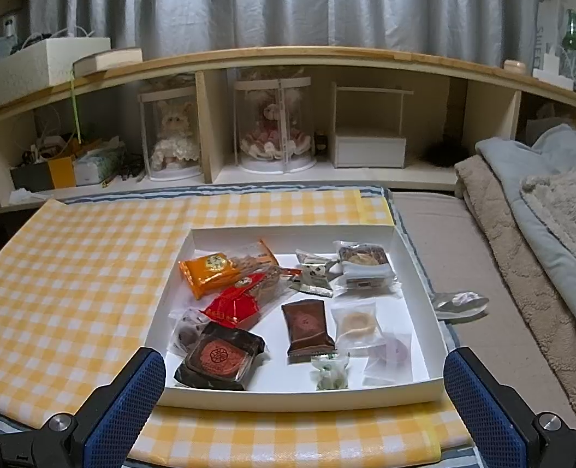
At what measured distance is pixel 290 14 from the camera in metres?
0.765

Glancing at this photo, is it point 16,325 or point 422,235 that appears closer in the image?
point 16,325

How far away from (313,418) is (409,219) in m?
0.435

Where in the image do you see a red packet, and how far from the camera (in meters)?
[235, 303], 0.383 meters

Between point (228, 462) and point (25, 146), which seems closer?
point (228, 462)

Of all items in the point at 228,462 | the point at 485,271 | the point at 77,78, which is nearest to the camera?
the point at 228,462

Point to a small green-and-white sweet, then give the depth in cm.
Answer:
(331, 369), 31.7 cm

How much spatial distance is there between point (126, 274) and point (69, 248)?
0.162 m

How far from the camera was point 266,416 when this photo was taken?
0.292 m

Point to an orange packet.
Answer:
(209,271)

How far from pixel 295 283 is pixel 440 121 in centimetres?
70.4

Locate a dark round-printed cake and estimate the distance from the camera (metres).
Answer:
(220, 355), 0.326 metres

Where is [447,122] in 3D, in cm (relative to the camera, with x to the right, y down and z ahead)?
(45.2, -32.6, 85.6)

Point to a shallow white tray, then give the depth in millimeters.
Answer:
[414,279], 406 millimeters

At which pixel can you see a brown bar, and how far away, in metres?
(308,329), 0.373 metres

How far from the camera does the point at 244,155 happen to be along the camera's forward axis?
2.547ft

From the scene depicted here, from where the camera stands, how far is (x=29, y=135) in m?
0.817

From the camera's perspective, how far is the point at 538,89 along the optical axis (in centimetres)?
56.5

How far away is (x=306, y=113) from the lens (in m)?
0.740

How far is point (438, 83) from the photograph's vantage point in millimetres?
802

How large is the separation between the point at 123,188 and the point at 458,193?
0.764 metres

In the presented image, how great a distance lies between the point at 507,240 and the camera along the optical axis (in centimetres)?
47.0

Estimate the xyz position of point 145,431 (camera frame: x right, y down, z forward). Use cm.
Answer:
(-14.3, 19.1, 27.0)
